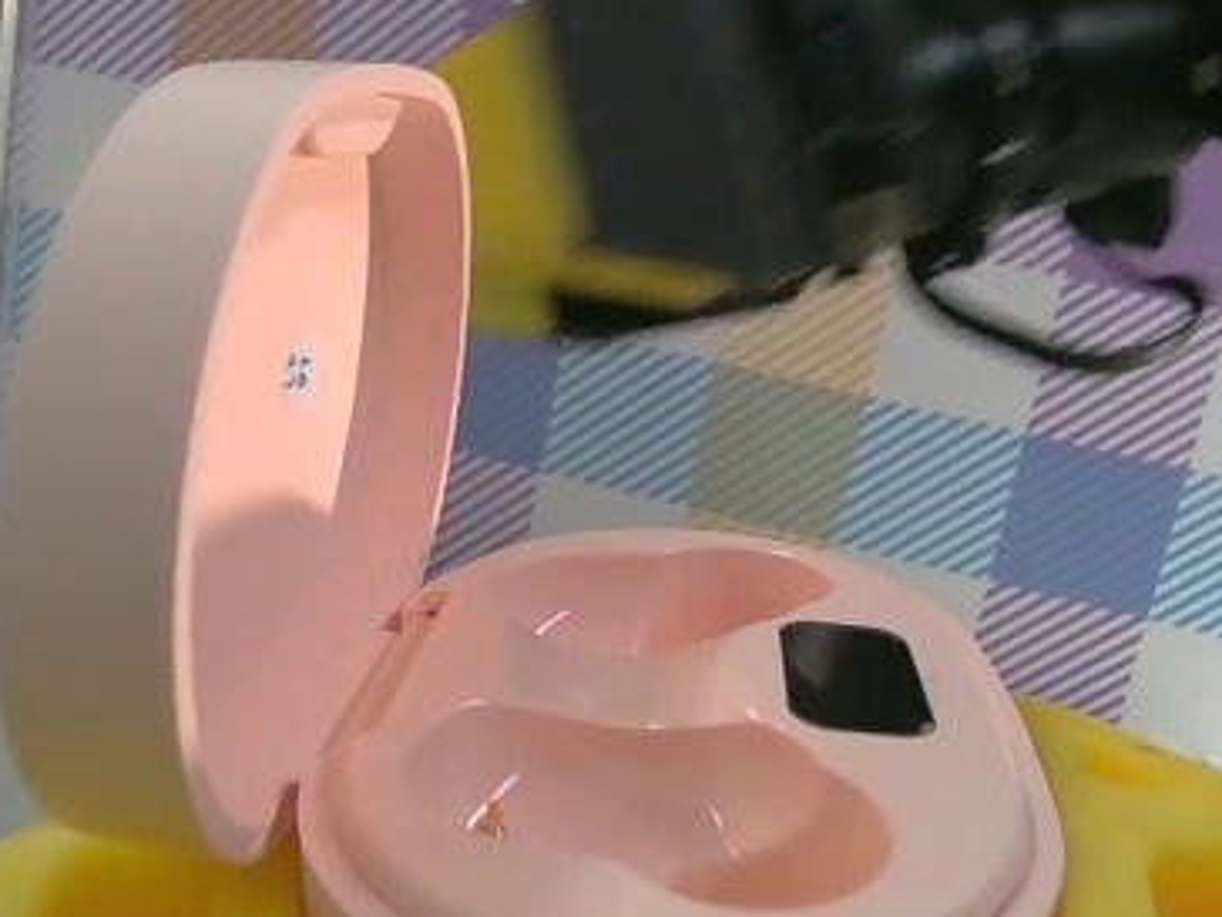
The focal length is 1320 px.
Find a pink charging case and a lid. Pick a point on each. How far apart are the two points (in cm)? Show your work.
Pink charging case: at (649, 807), depth ≈ 7.1 cm
Lid: at (256, 408), depth ≈ 8.6 cm
Offset in the image plane ≈ 3.3 cm
Depth offset = 8.6 - 7.1 = 1.5 cm
Total distance = √(offset in the image plane² + depth offset²) = √(3.3² + 1.5²) = 3.6 cm
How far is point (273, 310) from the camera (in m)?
0.086
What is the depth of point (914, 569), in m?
0.745
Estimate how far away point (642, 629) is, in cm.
9.2
